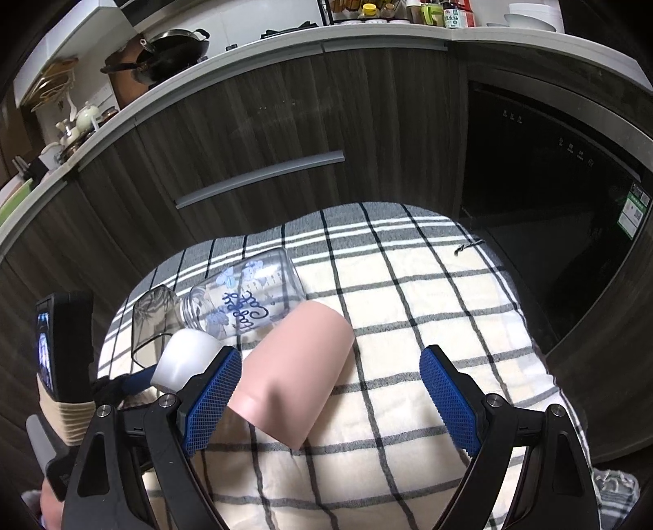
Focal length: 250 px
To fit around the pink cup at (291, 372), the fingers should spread 6.3 cm.
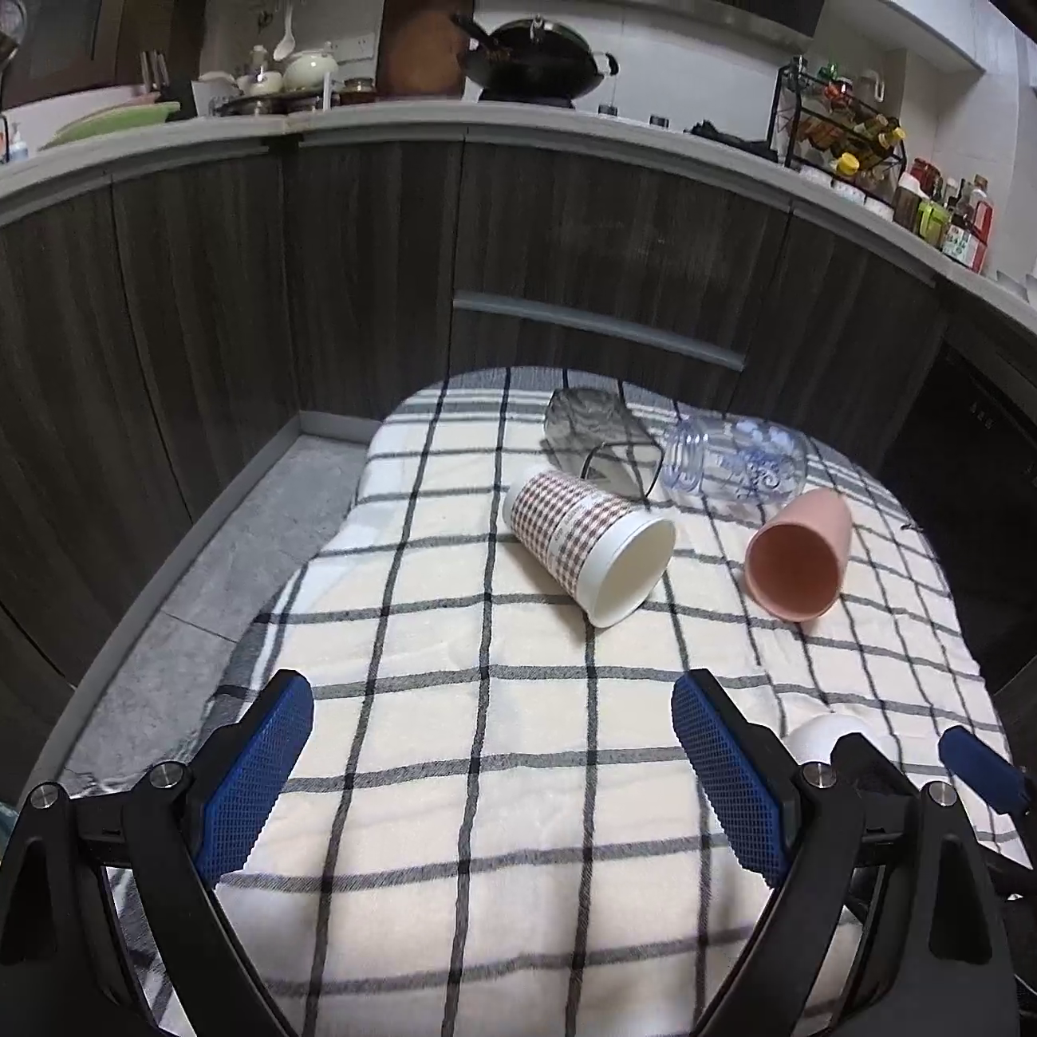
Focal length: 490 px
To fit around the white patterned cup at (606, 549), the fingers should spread 5.8 cm.
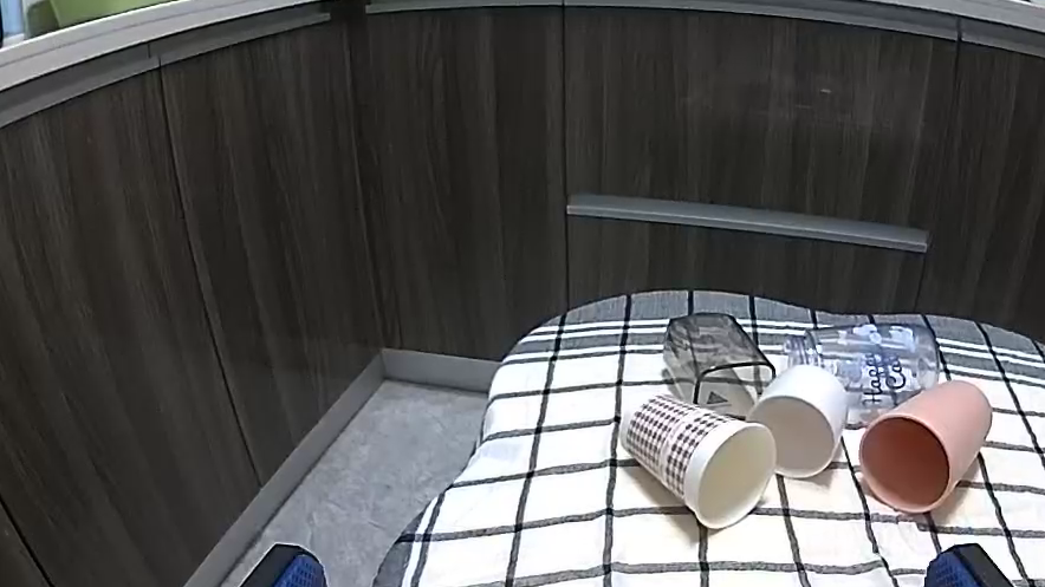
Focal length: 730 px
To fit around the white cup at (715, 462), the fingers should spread 6.2 cm.
